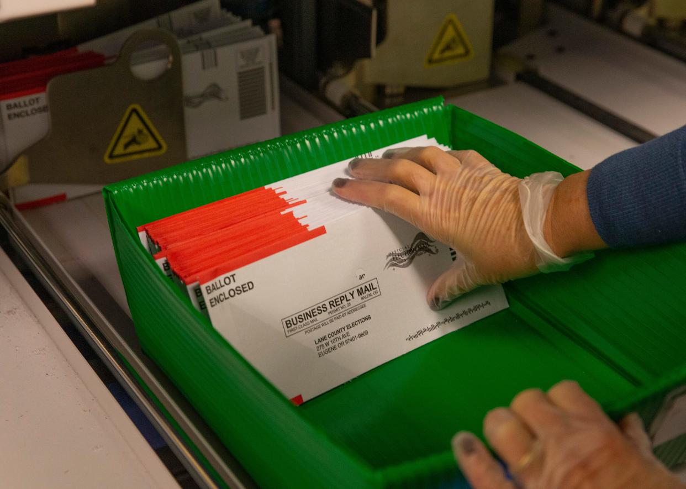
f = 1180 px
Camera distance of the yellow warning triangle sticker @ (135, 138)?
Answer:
106 cm.
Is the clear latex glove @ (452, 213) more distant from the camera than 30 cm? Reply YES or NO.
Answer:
YES.
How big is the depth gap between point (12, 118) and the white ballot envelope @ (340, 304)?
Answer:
16 cm.
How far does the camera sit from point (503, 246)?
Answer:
83 cm.
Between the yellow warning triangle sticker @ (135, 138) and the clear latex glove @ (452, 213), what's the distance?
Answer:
35 cm.
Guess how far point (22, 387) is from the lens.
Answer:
82 cm.
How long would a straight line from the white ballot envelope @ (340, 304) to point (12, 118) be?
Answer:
35 cm.
